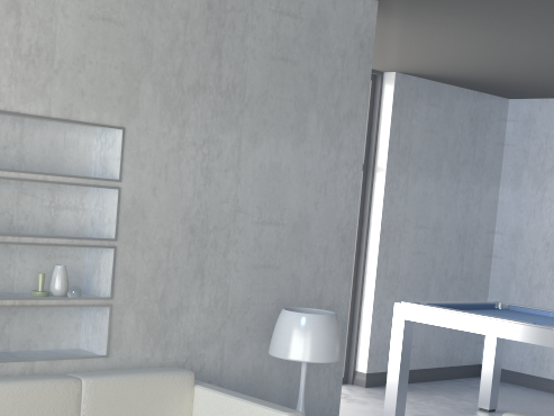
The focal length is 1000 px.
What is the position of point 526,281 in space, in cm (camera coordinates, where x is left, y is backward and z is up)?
(-218, -864, -64)

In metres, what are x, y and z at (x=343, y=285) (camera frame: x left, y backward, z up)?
(-0.35, -5.25, -0.41)

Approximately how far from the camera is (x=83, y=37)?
13.5 ft

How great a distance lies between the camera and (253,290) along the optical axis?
483 centimetres

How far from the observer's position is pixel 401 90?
7.93 meters

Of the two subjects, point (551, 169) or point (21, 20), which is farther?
point (551, 169)

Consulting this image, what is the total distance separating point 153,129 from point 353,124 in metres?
1.26

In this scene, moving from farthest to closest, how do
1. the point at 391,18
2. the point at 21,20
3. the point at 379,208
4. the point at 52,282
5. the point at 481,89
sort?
1. the point at 481,89
2. the point at 379,208
3. the point at 391,18
4. the point at 52,282
5. the point at 21,20

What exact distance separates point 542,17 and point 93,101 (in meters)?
2.49

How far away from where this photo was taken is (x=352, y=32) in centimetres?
517

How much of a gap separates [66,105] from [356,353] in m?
4.45

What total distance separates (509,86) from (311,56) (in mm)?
3512

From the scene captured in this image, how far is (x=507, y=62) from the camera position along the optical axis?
689cm

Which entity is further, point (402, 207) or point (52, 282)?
point (402, 207)

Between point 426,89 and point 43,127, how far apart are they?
449 centimetres

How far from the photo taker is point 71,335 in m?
4.40

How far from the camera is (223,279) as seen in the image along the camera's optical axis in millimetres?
4692

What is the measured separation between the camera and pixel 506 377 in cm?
872

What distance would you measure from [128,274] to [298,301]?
1.05 meters

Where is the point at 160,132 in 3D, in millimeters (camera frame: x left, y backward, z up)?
(508, -4400, 327)

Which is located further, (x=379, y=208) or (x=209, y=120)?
(x=379, y=208)

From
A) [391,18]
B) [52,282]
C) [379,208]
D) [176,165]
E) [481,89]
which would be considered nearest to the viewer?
[52,282]

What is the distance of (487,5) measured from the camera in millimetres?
5132
